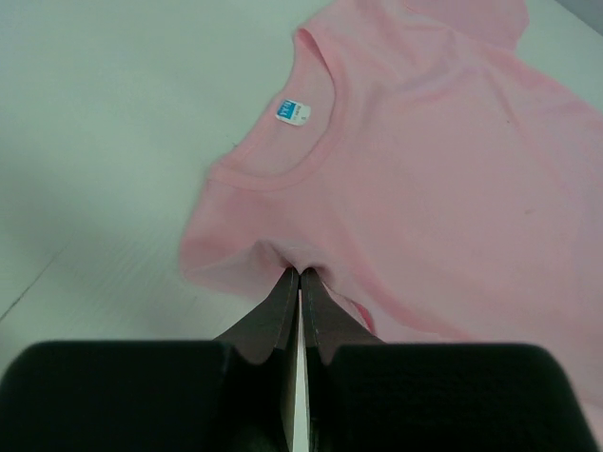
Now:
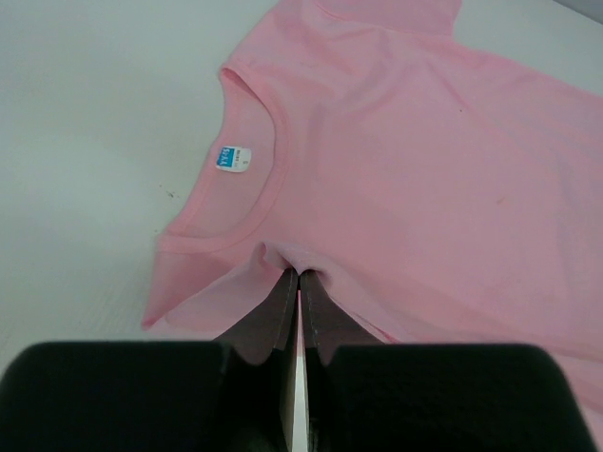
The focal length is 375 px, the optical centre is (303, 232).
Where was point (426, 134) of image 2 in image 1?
[472, 135]
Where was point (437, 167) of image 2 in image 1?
[477, 168]
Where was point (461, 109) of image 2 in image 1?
[509, 121]
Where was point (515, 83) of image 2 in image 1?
[562, 109]
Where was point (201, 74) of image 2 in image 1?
[278, 29]
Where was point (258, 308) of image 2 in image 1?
on the gripper
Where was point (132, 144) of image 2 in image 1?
[203, 76]
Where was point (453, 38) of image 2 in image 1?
[514, 54]
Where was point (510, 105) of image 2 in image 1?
[554, 128]
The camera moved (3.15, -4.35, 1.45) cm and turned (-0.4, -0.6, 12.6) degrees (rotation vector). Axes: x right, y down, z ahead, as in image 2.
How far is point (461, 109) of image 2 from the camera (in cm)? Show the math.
Same point in image 1: (509, 121)
Lens distortion: small
With the camera's turn undone = (509, 121) rotated by (0.4, 0.6, -12.6) degrees = (485, 74)
Shift in y = 74 - 109 = -35 px
Pixels from centre = 74 - 232 = -158 px
Depth = (focal length * move down - pixels from centre * move ahead) / shift = (375 * (-4.35) - (-158) * 1.45) / (-35) = (-1631.25 - (-229.1)) / (-35) = -1402.15 / (-35) = 40.1 cm
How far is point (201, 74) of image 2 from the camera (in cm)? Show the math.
Same point in image 1: (278, 29)
Lens distortion: small
With the camera's turn undone = (278, 29) rotated by (0.4, 0.6, -12.6) degrees = (238, 36)
Shift in y = 36 - 74 = -38 px
Pixels from centre = 36 - 232 = -196 px
Depth = (focal length * move down - pixels from centre * move ahead) / shift = (375 * (-4.35) - (-196) * 1.45) / (-38) = (-1631.25 - (-284.2)) / (-38) = -1347.05 / (-38) = 35.4 cm
